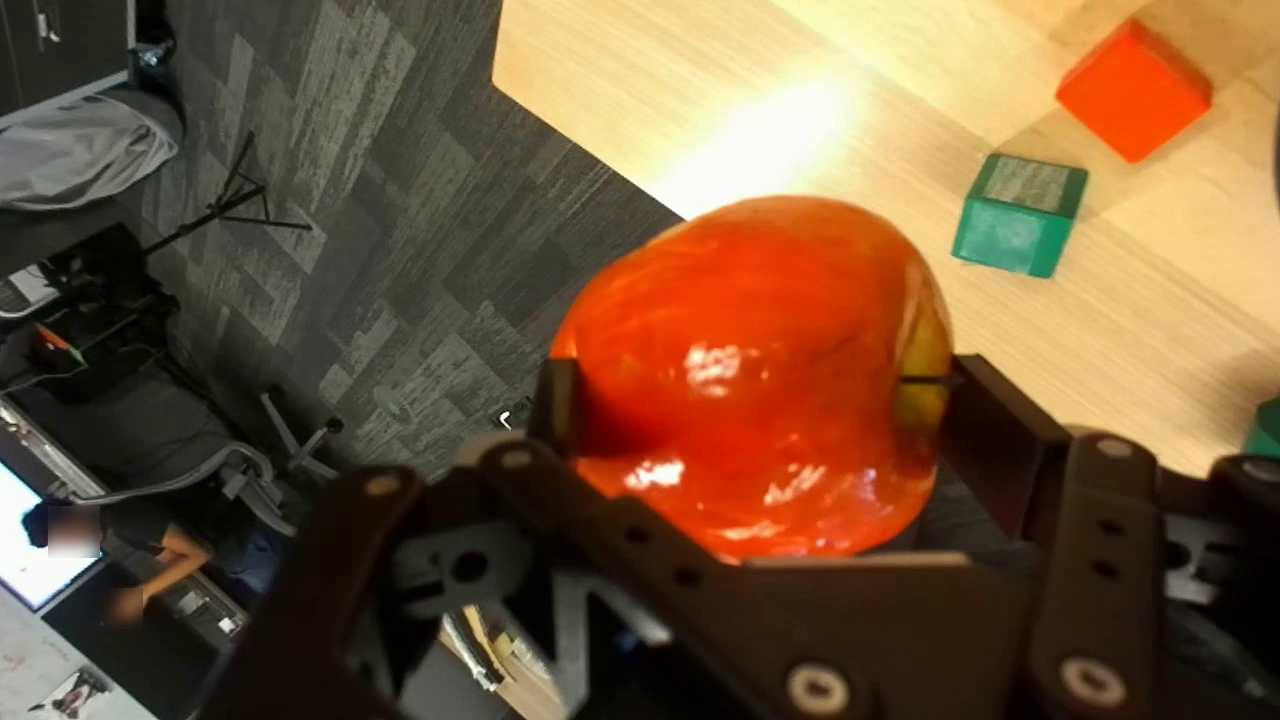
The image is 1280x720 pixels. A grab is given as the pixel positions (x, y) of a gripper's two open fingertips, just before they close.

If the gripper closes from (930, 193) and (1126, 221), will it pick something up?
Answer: Yes

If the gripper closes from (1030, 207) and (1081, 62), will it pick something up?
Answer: No

